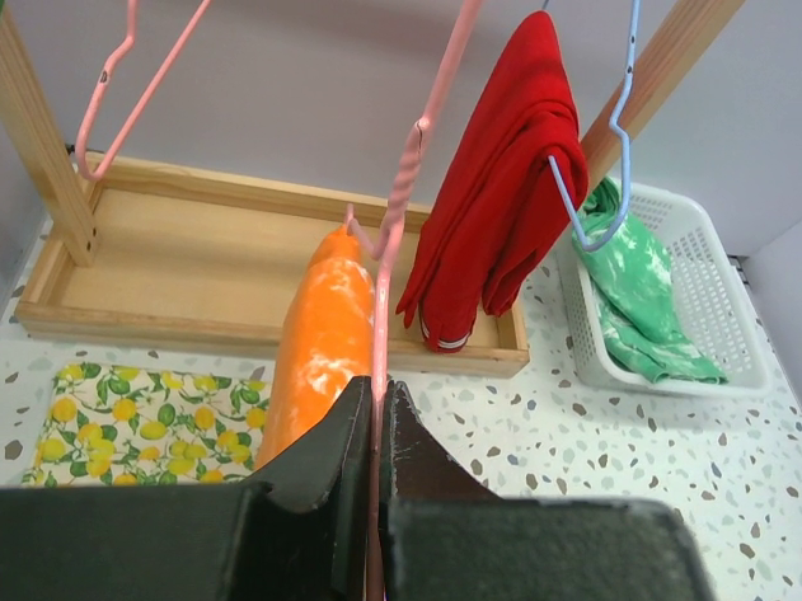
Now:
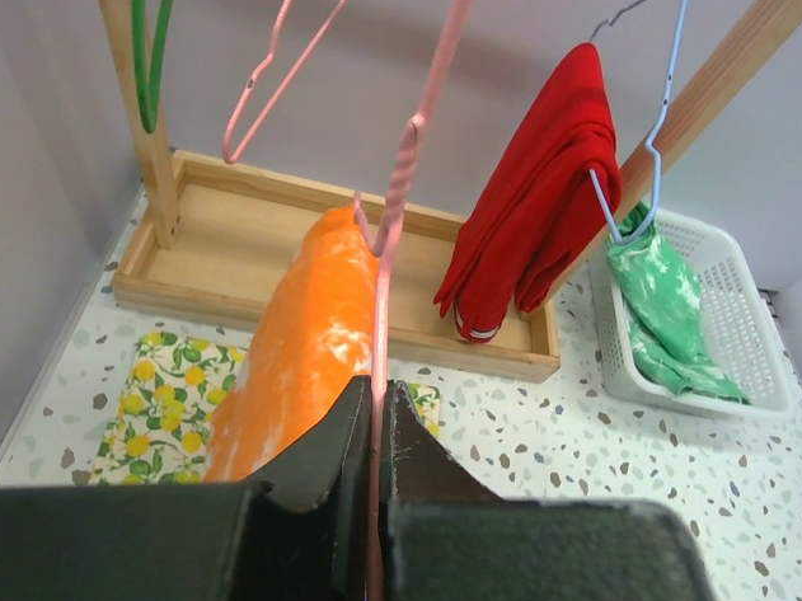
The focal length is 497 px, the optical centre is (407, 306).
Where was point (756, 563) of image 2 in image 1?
[742, 546]
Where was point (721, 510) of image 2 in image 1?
[703, 493]
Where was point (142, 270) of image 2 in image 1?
[55, 294]
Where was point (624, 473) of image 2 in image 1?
[603, 466]
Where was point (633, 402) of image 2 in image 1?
[608, 389]
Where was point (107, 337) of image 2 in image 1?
[18, 374]
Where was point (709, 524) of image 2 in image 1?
[693, 510]
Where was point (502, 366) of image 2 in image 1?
[469, 365]
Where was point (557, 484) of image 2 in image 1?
[533, 486]
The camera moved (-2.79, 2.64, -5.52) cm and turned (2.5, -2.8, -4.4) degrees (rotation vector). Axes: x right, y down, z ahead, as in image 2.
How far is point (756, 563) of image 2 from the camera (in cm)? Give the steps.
In image 1: (742, 546)
Lens distortion: small
With the camera's turn undone = (742, 546) rotated by (-2.5, 2.8, 4.4) degrees = (766, 610)
Parallax in y = 610 - 563 = 47 px
Pixels from centre = 610 - 306 = 304 px
Depth = (focal length * move down - pixels from centre * move ahead) / parallax = (497 * 2.64 - 304 * (-5.52)) / 47 = (1312.08 - (-1678.08)) / 47 = 2990.16 / 47 = 63.6 cm
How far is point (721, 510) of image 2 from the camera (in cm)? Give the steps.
In image 1: (703, 493)
Lens distortion: small
With the camera's turn undone = (703, 493) rotated by (-2.5, 2.8, 4.4) degrees = (726, 549)
Parallax in y = 549 - 510 = 39 px
Pixels from centre = 549 - 306 = 243 px
Depth = (focal length * move down - pixels from centre * move ahead) / parallax = (497 * 2.64 - 243 * (-5.52)) / 39 = (1312.08 - (-1341.36)) / 39 = 2653.44 / 39 = 68.0 cm
